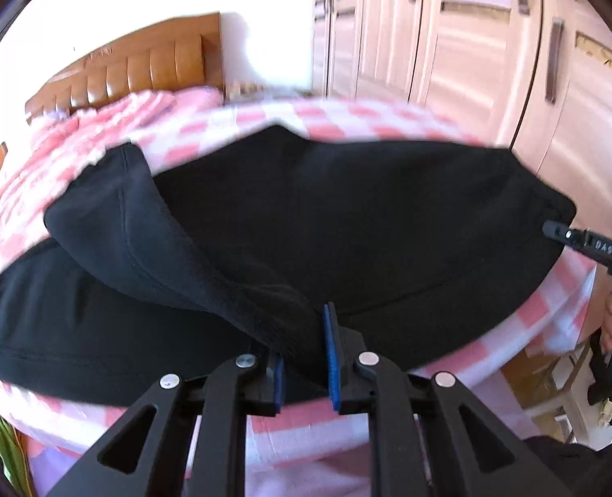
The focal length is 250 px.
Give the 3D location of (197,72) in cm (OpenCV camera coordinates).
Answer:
(-68.6, -110.9, 116.6)

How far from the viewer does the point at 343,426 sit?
0.113m

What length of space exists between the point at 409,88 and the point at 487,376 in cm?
80.6

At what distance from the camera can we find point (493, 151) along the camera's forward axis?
277 mm

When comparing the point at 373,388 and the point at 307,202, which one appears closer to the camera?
the point at 373,388

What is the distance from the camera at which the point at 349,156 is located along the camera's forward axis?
24.3 centimetres

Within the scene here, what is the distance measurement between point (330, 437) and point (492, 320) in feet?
0.447

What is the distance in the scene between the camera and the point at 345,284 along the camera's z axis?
0.522 ft

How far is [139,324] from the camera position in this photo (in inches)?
5.31

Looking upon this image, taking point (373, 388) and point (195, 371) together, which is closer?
point (373, 388)

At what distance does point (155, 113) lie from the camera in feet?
2.866

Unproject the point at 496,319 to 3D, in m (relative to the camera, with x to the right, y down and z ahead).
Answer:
(0.139, 0.052, 0.138)

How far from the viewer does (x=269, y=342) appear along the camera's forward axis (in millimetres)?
87

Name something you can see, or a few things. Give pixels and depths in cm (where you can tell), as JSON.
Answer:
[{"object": "pink quilt", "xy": [87, 134]}, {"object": "pink checked bed", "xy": [390, 119], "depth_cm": 43.0}]

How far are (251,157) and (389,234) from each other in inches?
6.67

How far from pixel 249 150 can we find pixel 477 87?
21.59 inches

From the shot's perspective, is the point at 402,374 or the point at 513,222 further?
the point at 513,222

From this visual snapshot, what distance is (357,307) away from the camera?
0.149 m
